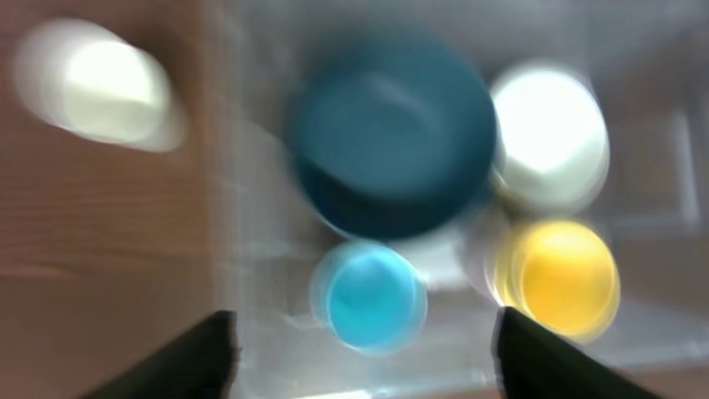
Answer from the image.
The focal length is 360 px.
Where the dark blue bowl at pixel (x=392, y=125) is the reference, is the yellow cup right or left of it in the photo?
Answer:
right
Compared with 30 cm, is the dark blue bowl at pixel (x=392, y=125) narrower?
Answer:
yes
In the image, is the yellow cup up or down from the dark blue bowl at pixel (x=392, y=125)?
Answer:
down
